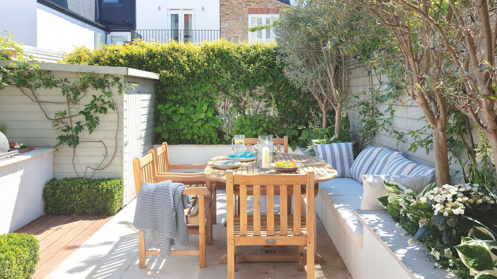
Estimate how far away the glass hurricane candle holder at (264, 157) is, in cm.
355.7
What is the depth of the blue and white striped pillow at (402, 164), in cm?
377.3
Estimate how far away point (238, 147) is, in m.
4.055
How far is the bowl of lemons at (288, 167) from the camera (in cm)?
333.4
